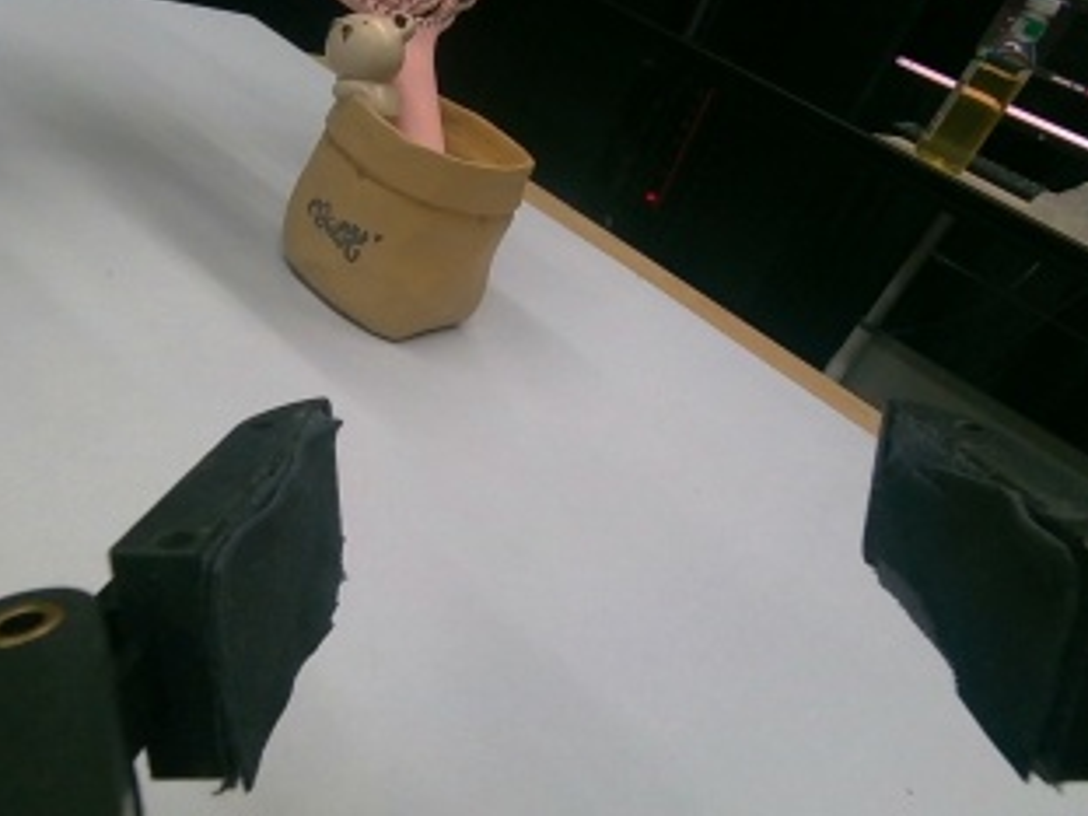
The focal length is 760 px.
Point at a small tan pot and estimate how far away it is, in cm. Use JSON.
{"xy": [400, 208], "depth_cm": 26.6}
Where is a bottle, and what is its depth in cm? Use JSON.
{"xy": [995, 78], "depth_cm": 107.5}
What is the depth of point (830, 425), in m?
0.393
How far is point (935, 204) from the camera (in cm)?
104.0
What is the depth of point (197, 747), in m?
0.065
